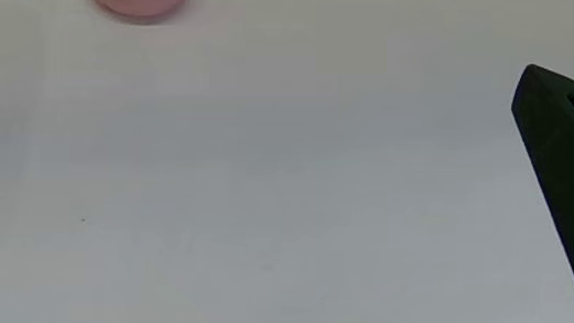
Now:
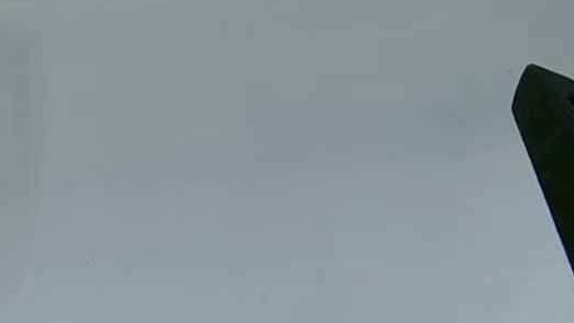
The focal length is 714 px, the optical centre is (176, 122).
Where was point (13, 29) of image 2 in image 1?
[19, 8]
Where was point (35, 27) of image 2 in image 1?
[41, 8]
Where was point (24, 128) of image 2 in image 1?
[21, 97]
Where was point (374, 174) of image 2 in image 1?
[382, 162]
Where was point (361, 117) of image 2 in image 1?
[371, 108]
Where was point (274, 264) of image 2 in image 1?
[275, 239]
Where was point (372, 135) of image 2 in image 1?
[382, 125]
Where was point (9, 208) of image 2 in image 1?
out of view
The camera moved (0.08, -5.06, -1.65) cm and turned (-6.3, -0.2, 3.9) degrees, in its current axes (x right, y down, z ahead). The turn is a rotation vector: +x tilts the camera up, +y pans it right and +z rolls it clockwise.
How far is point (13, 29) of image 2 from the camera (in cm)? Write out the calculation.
In image 1: (19, 8)
Lens distortion: small
Without the rotation = (19, 8) rotated by (6.3, 0.2, -3.9) degrees = (8, -63)
Shift in y = -63 - 29 = -92 px
Pixels from centre = -63 - 122 = -185 px
Depth = (focal length · move down - pixels from centre · move ahead) / shift = (714 · (-5.06) - (-185) · (-1.65)) / (-92) = (-3612.84 - 305.25) / (-92) = -3918.09 / (-92) = 42.6 cm
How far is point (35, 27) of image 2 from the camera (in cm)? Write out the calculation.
In image 1: (41, 8)
Lens distortion: small
Without the rotation = (41, 8) rotated by (6.3, 0.2, -3.9) degrees = (30, -64)
Shift in y = -64 - 27 = -91 px
Pixels from centre = -64 - 122 = -186 px
Depth = (focal length · move down - pixels from centre · move ahead) / shift = (714 · (-5.06) - (-186) · (-1.65)) / (-91) = (-3612.84 - 306.9) / (-91) = -3919.74 / (-91) = 43.1 cm
